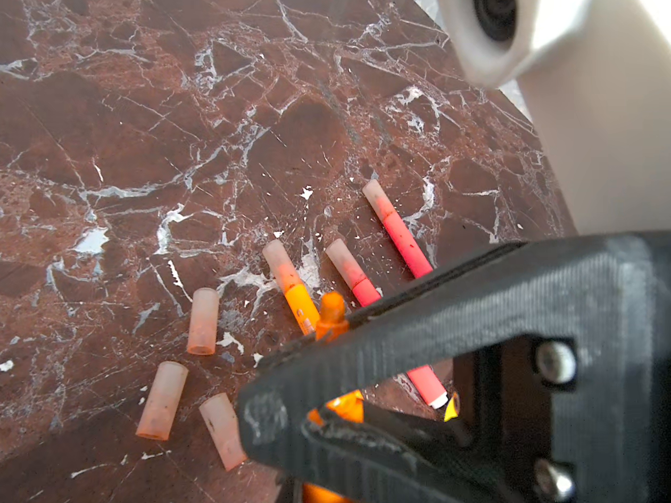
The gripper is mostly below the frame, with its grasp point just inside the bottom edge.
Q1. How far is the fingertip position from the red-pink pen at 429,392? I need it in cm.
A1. approximately 16.6 centimeters

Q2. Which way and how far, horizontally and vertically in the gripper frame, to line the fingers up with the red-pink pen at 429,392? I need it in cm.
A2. 6.8 centimeters to the right, then 8.0 centimeters down

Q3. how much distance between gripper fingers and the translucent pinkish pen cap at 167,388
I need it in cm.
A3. approximately 13.0 centimeters

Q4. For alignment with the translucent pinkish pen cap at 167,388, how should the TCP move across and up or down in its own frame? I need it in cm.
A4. 8.7 centimeters to the left, then 4.0 centimeters down

